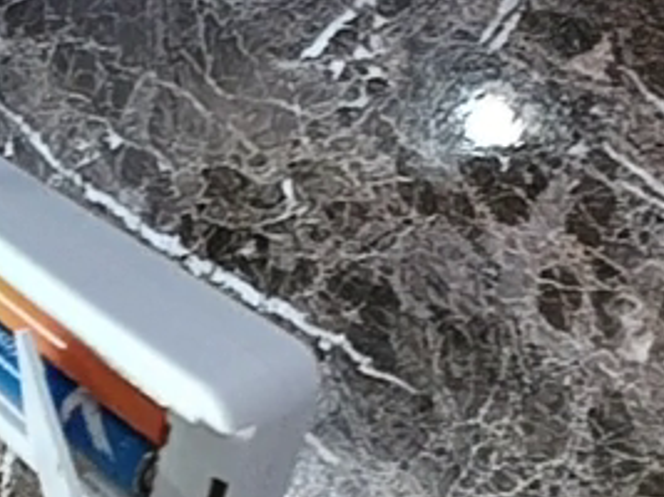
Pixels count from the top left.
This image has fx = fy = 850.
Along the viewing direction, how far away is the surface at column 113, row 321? 103 mm
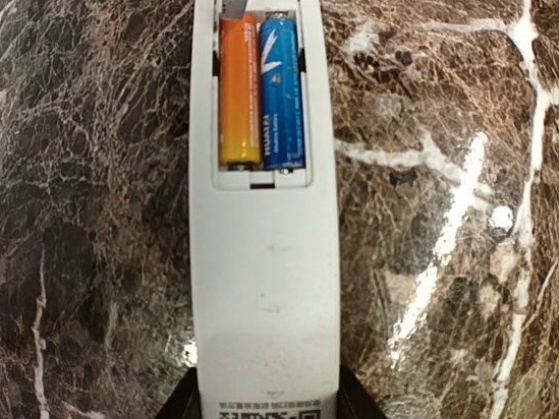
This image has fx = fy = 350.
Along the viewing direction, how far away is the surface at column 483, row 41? 100 mm
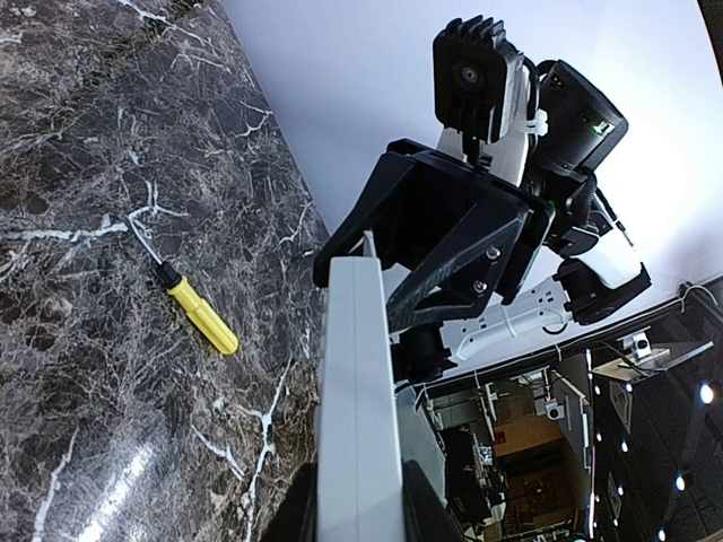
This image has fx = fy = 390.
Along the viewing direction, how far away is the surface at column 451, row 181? 186 mm
